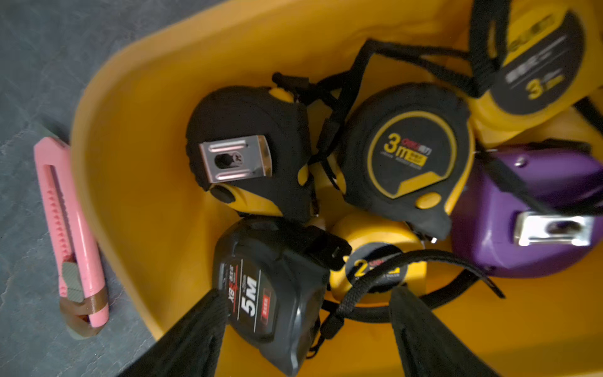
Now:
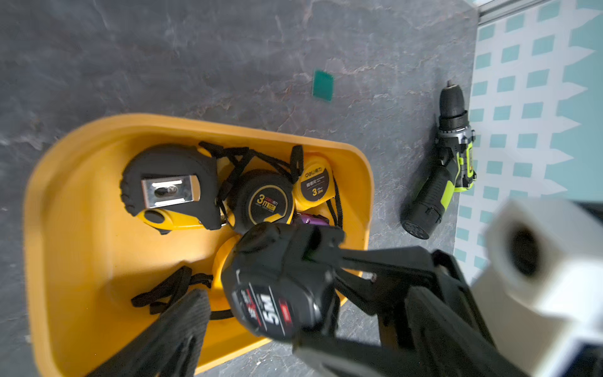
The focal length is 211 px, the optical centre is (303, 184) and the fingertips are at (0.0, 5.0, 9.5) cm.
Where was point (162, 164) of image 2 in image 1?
[222, 121]
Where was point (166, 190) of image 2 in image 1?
[231, 158]
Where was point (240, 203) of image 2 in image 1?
[352, 155]
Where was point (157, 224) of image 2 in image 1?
[228, 204]
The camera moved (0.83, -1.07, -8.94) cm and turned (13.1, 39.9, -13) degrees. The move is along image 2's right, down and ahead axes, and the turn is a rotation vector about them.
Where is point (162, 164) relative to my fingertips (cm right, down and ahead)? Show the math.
Same point in image 1: (222, 121)
Lens distortion: small
Without the rotation = (222, 121) rotated by (-13.1, -39.9, 13) degrees = (-16, 92)
Disparity in x = -16 - 162 = -178 px
Pixels from centre = -16 - 303 = -319 px
Depth = (focal length × move right - pixels from centre × move ahead) / disparity = (211 × 0.83 - (-319) × (-8.94)) / (-178) = (175.13 - 2851.86) / (-178) = -2676.73 / (-178) = 15.0 cm
Right of the camera = (x - centre x) × depth / focal length = (162 - 303) × 15.0 / 211 = -10.0 cm
Down from the camera = (y - centre y) × depth / focal length = (164 - 184) × 15.0 / 211 = -1.4 cm
Offset = (right, down, depth) - fingertips = (-10.0, -1.4, 15.0) - (0.0, 5.0, 9.5) = (-10.0, -6.4, 5.5) cm
Between the fingers? no
